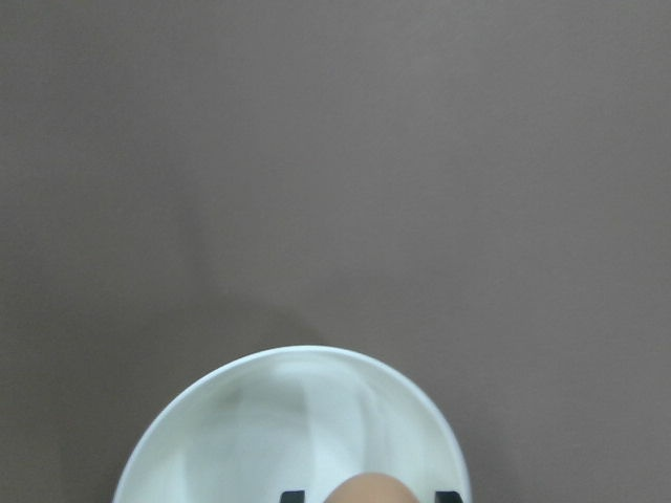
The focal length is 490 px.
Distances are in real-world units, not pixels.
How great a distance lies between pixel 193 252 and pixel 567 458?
19.0 centimetres

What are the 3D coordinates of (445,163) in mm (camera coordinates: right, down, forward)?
(49, -41, 221)

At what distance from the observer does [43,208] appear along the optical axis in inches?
7.54

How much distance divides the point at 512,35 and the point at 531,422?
18.0 cm

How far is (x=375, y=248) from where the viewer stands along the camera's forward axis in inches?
8.38

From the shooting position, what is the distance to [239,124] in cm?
20.6

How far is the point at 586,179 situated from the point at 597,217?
19 millimetres

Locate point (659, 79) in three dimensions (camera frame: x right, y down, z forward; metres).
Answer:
(0.163, -0.088, 0.243)

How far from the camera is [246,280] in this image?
203mm

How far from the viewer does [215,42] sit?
0.21m

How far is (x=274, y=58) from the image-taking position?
0.21 meters

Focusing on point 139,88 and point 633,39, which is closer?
point 139,88

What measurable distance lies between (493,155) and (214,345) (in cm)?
15.0

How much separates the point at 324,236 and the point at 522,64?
0.413 ft

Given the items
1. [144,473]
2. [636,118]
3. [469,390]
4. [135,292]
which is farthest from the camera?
[636,118]

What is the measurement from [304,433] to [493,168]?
143 mm

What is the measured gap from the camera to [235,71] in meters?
0.21

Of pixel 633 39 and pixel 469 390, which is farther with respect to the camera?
pixel 633 39

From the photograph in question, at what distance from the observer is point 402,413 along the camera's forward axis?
0.638 ft

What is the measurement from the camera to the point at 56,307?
19.0 centimetres

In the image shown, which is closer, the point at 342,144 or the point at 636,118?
the point at 342,144

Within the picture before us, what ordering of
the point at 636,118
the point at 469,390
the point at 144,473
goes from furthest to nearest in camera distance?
the point at 636,118, the point at 469,390, the point at 144,473

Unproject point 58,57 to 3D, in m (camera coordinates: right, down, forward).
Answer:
(-0.112, -0.080, 0.196)
